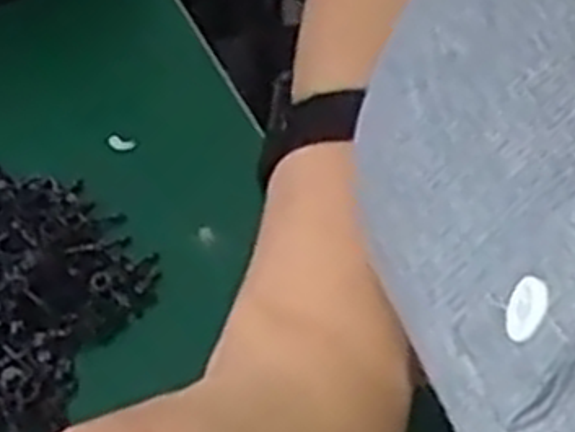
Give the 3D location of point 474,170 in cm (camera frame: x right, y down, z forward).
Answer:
(3.6, -0.9, 22.8)

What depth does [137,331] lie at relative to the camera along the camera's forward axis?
370mm

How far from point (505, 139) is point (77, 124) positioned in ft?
1.095

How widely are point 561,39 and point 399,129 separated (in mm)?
43

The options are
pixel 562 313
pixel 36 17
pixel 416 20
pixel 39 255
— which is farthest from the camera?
pixel 36 17

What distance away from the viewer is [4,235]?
378 millimetres

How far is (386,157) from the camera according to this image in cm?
25.2

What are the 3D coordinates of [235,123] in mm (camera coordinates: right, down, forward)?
(-25, -45, 554)

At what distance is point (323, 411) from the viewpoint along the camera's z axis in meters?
0.270

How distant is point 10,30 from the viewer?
517 millimetres

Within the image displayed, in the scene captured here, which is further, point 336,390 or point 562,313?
point 336,390

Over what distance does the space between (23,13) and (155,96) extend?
7.5 cm

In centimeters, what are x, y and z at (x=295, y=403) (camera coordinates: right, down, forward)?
(0.1, 4.3, 26.7)

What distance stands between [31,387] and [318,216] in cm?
9.8

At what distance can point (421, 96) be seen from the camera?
0.247 m

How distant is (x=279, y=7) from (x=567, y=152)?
662 millimetres

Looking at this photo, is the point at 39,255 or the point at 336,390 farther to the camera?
the point at 39,255

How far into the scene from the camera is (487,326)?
21.3 centimetres

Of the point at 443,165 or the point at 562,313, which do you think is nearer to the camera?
the point at 562,313

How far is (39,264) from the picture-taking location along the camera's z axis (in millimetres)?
369

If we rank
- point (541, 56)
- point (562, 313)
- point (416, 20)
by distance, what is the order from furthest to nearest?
point (416, 20) > point (541, 56) > point (562, 313)

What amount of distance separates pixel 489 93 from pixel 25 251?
19.3 centimetres

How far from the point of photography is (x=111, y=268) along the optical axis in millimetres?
383
